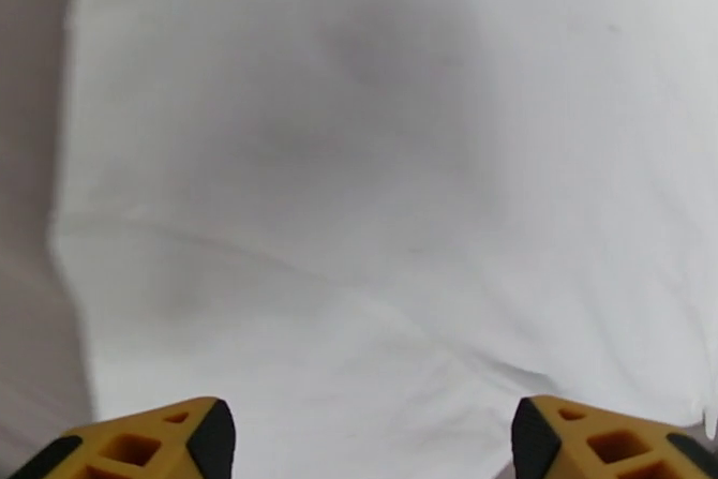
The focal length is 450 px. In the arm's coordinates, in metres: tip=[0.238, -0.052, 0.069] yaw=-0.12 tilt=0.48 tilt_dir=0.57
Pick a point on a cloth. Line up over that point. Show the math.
Cloth: at (417, 163)
Spot straight below the gripper: (293, 326)
Error right in the image: about 0.045 m
Error up in the image: about 0.054 m
Image right, in the arm's axes = (cos(yaw), sin(yaw)) = (cos(-0.12), sin(-0.12)) = (0.993, -0.120)
Image up, in the arm's axes = (-sin(yaw), cos(yaw)) = (0.120, 0.993)
Move = error right * image right + error up * image up = 0.045 * (0.993, -0.120) + 0.054 * (0.120, 0.993) = (0.051, 0.048) m
Target = tip + move = (0.238, -0.052) + (0.051, 0.048) = (0.289, -0.004) m
Distance to move = sqrt(0.051^2 + 0.048^2) = 0.070 m
Lined up already (within 0.02 m)? 0.070 >= 0.02, so no
